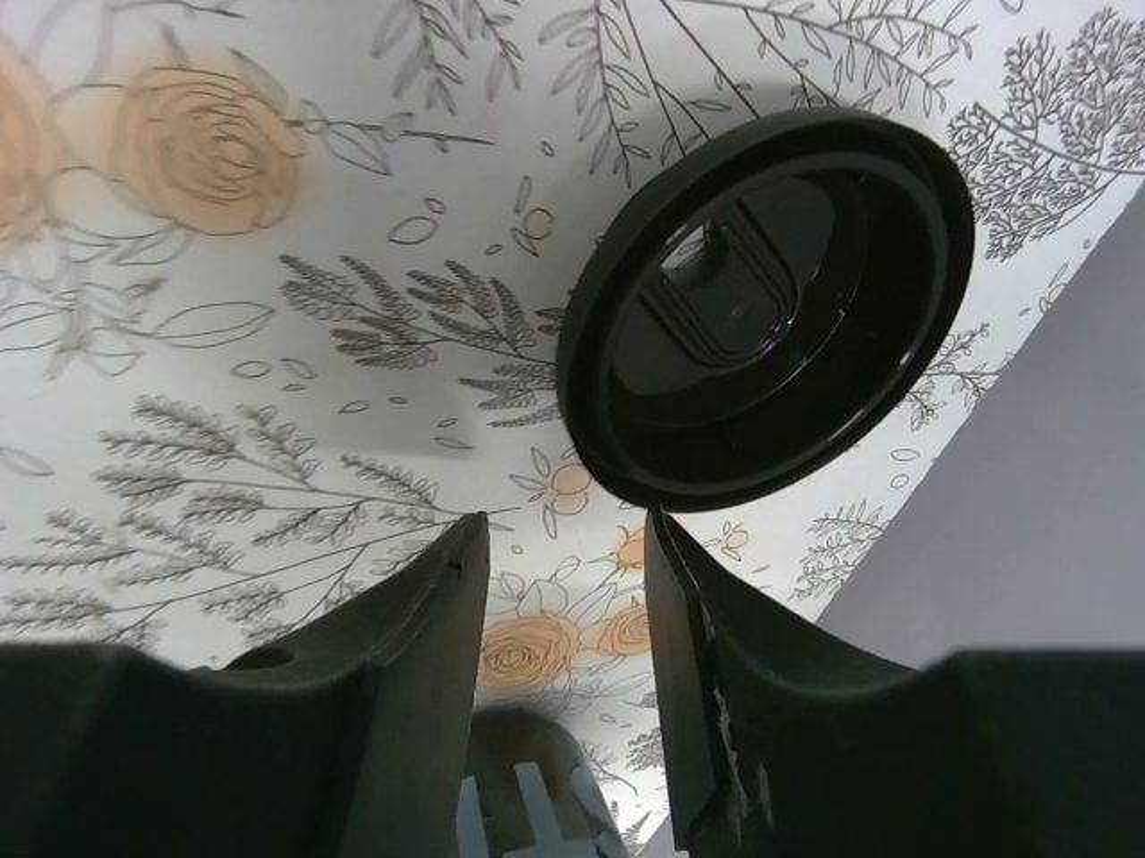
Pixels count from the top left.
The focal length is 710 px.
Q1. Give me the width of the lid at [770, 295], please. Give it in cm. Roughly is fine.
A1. 9 centimetres.

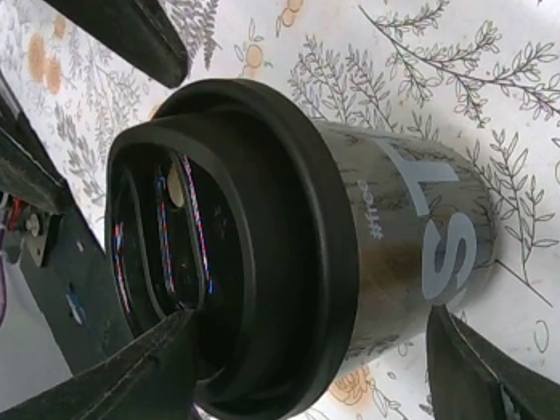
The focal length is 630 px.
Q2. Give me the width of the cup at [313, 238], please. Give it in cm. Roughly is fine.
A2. 10 centimetres.

